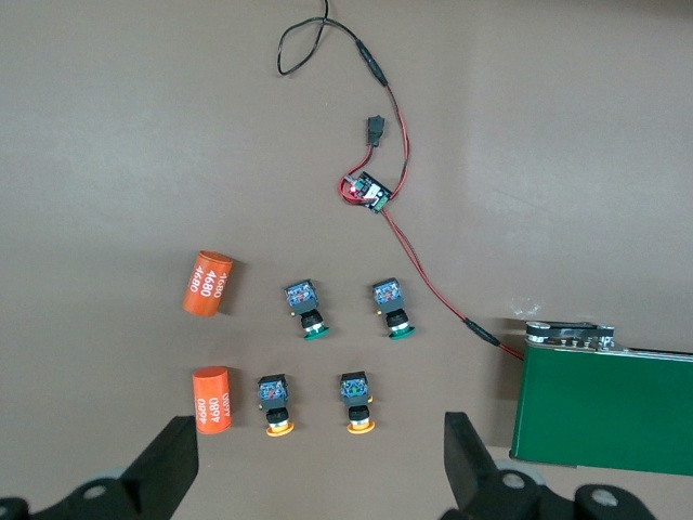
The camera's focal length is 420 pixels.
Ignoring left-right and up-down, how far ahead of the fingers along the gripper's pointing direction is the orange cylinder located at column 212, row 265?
0.383m
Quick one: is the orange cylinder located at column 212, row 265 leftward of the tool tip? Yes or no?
yes
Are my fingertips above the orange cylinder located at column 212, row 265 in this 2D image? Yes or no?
no
